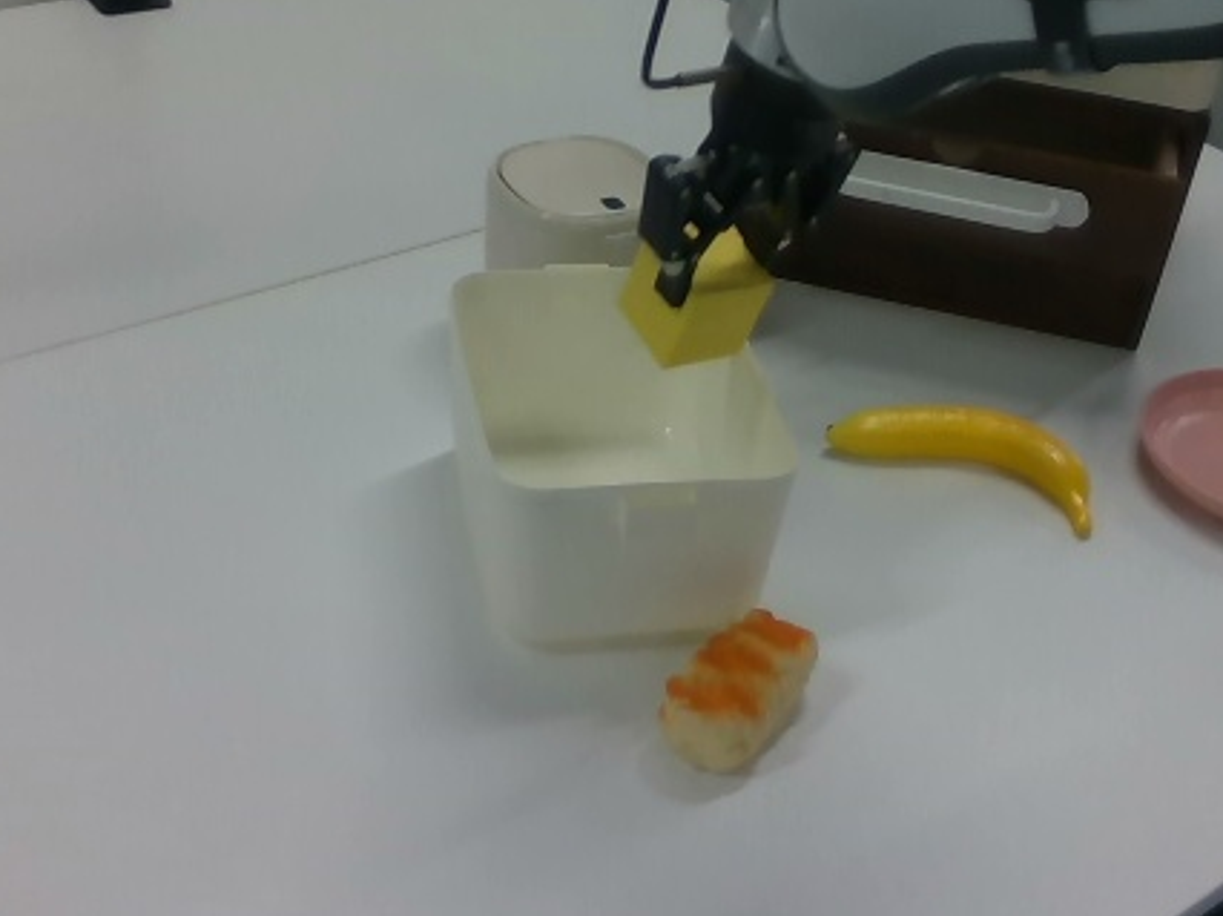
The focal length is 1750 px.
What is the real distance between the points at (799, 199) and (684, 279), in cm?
8.1
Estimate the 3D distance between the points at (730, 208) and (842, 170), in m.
0.086
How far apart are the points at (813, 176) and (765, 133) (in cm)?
10.7
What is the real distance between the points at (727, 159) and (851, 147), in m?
0.095
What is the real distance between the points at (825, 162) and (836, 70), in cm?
26.0
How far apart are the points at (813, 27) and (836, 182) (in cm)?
27.9
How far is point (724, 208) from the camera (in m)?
0.976
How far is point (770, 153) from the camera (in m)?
0.939
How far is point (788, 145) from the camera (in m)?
0.935
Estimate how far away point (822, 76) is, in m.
0.766
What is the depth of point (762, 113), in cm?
92.5
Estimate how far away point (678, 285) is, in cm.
101.5
